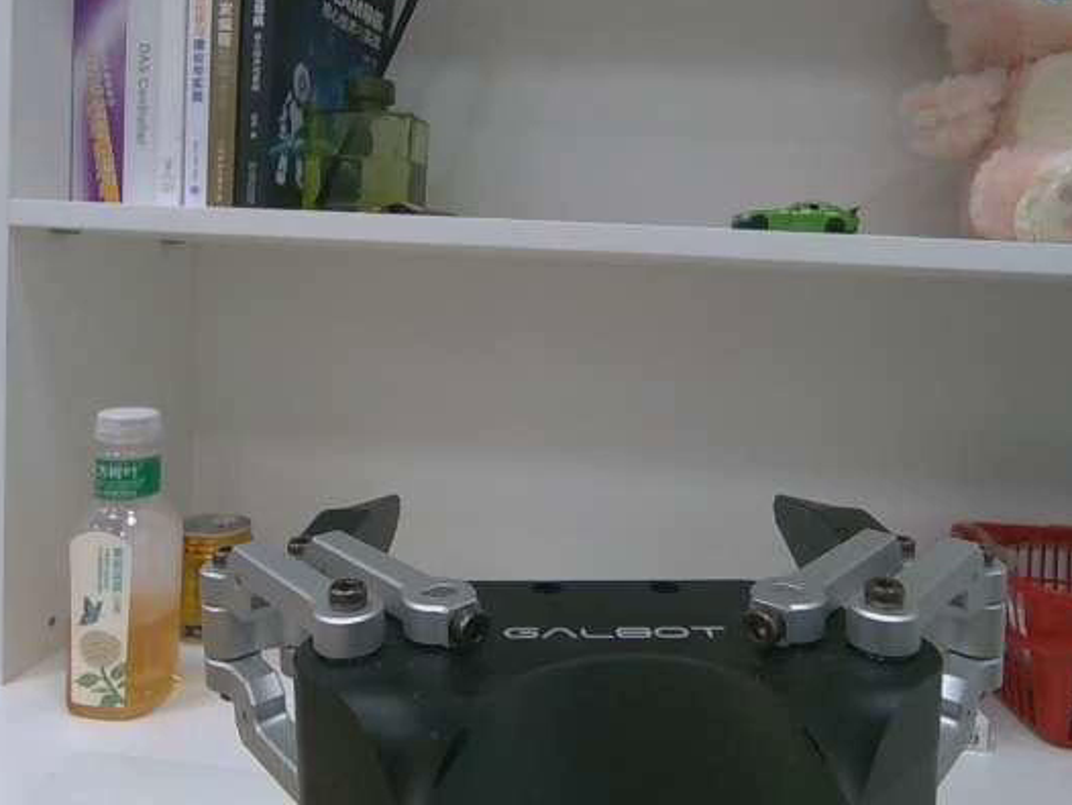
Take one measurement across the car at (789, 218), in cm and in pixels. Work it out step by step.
Real span: about 8.3 cm
Opposite edges: (732, 218), (861, 218)
Apparent span = 861 - 732 = 129 px
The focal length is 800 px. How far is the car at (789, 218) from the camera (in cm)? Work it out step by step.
Distance from the camera = focal length * real span / apparent span = 800 * 8.3 / 129 = 51.5 cm
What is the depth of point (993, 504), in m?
0.713
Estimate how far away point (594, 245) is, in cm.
50.3
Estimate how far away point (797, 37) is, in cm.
71.1
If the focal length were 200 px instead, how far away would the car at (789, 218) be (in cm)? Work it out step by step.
Distance from the camera = focal length * real span / apparent span = 200 * 8.3 / 129 = 12.9 cm
